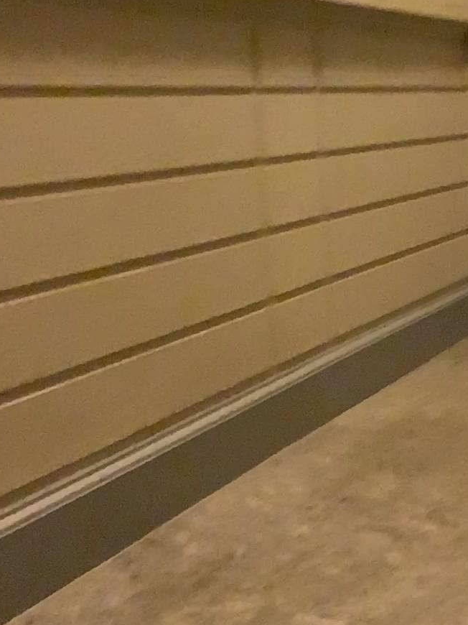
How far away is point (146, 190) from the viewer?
13.8ft

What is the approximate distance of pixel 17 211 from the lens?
356 cm

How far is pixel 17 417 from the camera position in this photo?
3.62 metres

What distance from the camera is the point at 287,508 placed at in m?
4.25

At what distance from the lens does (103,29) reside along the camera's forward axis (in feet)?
12.8

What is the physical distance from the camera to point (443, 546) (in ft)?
12.4

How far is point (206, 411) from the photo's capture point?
460cm

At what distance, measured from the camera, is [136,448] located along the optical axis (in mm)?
4183
